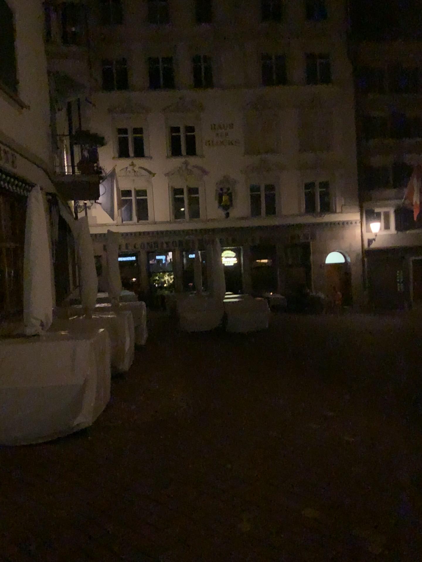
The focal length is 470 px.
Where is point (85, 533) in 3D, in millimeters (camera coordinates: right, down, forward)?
(-739, 1538, 2775)

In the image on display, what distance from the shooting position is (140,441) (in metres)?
4.25

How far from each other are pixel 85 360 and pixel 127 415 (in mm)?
1050

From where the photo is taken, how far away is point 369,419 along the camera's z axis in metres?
4.92

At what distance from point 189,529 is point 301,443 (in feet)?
5.66

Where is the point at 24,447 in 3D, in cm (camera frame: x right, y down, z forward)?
(-162, 151, 407)

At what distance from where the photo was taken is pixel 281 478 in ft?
11.6

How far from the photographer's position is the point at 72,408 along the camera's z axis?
4234 millimetres

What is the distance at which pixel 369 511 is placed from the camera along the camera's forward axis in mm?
3105

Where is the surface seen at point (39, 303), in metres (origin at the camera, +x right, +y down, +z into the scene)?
(-1.71, 0.28, 4.70)

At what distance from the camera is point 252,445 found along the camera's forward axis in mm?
4191

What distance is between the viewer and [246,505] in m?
3.13

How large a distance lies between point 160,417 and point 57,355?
1349 mm

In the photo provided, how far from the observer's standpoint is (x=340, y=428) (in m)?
4.66

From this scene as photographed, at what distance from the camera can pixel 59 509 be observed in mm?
3055
